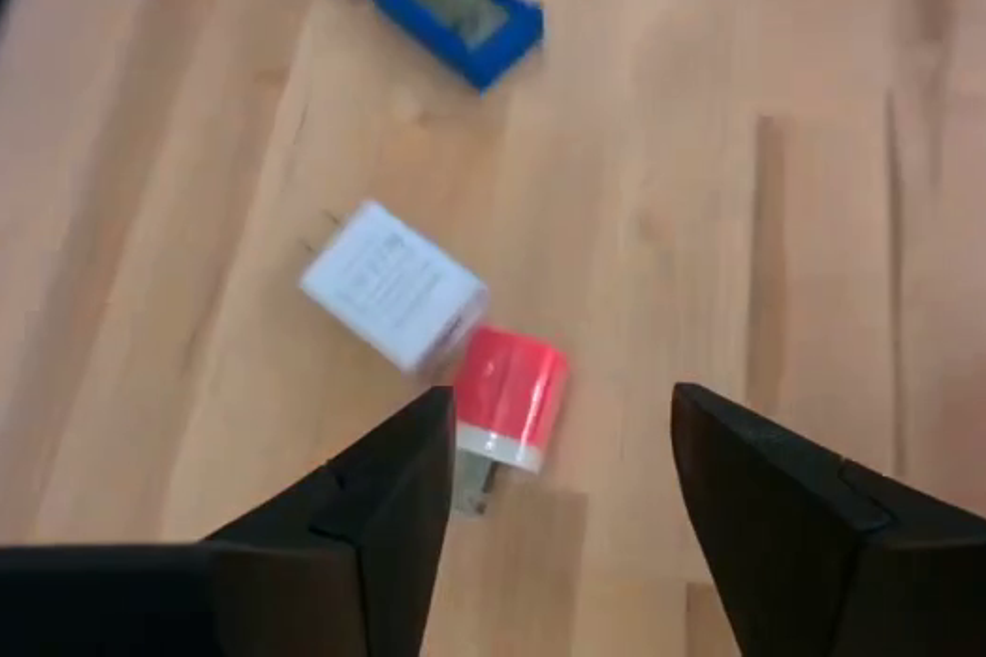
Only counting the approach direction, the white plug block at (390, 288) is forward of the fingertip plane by 7.8 cm.
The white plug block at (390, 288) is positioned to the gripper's left.
